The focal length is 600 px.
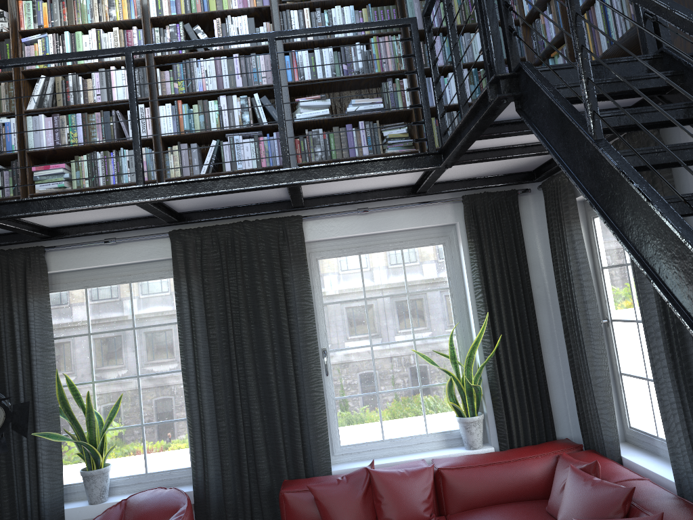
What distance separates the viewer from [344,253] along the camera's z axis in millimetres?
4443

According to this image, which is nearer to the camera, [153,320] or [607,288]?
[607,288]

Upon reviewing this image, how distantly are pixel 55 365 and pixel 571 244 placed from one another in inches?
139

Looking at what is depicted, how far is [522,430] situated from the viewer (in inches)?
164

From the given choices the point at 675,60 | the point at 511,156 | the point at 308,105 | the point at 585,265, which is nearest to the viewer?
the point at 675,60

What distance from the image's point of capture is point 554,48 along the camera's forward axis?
2.00 metres

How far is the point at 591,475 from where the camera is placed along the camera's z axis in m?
3.14

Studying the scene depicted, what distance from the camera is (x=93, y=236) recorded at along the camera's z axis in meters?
4.27

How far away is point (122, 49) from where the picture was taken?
3482 millimetres

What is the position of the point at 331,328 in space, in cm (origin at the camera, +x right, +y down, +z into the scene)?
(-11, 68, 440)

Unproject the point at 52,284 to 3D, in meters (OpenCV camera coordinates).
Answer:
(-2.13, 0.35, 4.35)

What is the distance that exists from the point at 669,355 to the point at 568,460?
0.99 m

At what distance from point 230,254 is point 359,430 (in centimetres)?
157

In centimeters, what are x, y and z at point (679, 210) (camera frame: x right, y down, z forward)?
(89, -7, 160)

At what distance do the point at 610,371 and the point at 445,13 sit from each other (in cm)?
254

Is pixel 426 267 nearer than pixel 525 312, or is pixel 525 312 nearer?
pixel 525 312

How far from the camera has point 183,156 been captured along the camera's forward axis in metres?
4.10

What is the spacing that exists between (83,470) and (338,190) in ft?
8.53

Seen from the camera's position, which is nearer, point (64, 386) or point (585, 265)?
point (585, 265)

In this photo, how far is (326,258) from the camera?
4447 mm

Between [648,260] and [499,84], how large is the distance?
1.04m

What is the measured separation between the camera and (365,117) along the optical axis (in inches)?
166

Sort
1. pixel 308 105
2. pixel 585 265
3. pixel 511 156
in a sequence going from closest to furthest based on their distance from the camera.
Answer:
pixel 511 156 → pixel 585 265 → pixel 308 105
